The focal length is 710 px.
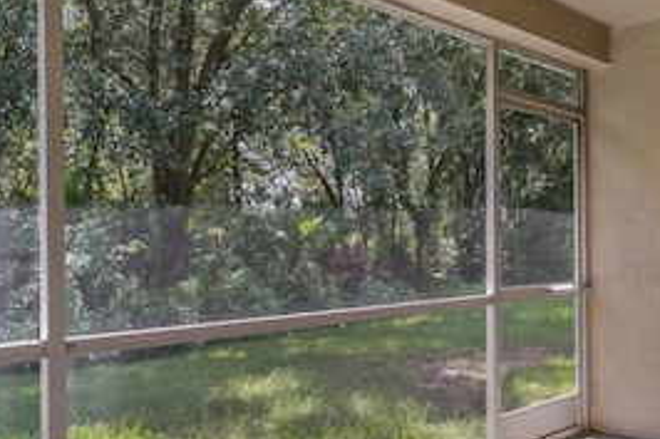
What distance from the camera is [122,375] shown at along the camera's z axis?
2.67 metres

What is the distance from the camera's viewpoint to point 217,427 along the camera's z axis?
2963 mm

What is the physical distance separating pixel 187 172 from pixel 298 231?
59cm

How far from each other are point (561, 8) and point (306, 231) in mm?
2303

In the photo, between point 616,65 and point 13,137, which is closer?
point 13,137

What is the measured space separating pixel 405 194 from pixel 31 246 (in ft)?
6.18

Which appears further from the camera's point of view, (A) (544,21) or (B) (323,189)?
(A) (544,21)

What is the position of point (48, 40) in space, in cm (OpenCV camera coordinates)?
(-88, -56, 253)

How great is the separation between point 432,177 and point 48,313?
2.15 metres

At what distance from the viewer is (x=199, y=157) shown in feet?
9.64

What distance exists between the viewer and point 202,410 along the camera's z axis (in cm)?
291

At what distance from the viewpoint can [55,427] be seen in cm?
246

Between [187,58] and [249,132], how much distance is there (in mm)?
368

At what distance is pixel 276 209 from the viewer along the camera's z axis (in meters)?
3.17

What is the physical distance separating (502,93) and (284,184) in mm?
1791

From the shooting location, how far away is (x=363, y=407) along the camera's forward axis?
349 cm

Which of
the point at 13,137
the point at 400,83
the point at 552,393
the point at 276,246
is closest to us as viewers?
the point at 13,137

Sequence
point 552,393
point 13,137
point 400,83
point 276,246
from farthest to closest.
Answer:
point 552,393 > point 400,83 > point 276,246 > point 13,137

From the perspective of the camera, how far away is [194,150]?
293 cm

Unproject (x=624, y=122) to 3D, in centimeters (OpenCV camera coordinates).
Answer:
(201, -66, 463)

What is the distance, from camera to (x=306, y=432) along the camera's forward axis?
3.27m

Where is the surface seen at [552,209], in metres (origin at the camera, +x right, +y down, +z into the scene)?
(1.52, -0.07, 4.66)

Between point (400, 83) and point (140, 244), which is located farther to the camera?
point (400, 83)
